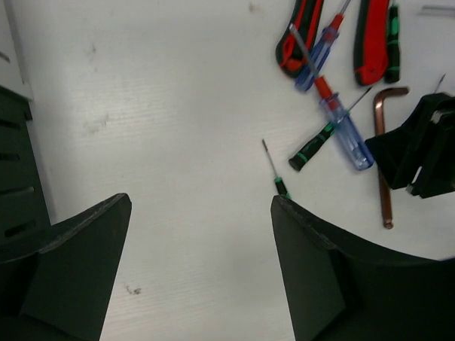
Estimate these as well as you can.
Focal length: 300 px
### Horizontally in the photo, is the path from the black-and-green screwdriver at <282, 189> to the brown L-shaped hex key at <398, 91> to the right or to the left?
right

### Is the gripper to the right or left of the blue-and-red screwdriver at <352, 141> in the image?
left

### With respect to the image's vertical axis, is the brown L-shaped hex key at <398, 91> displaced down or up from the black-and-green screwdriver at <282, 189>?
up

